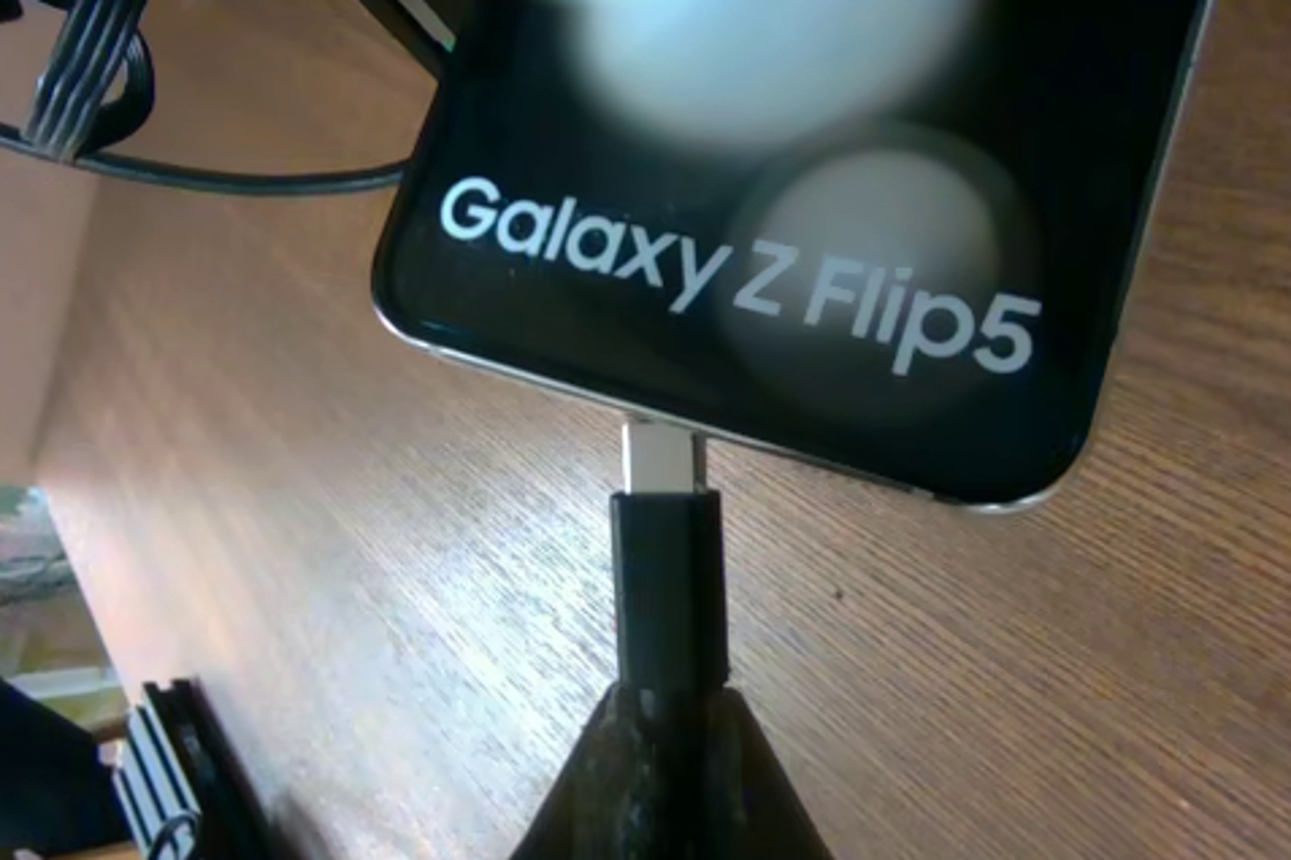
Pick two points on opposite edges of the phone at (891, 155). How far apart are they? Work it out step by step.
Real size ≈ 7.0 cm
Edge pixels: (465, 32), (1143, 228)
Size in the image = √((1143 − 465)² + (228 − 32)²) = 706 px
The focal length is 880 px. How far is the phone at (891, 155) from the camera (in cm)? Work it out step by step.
Depth = focal length × real size ÷ size in the image = 880 × 7.0 ÷ 706 = 8.7 cm
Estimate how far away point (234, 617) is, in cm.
41.6
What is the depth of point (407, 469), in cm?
33.1
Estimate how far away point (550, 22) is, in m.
0.092
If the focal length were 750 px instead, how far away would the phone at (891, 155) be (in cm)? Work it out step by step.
Depth = focal length × real size ÷ size in the image = 750 × 7.0 ÷ 706 = 7.4 cm
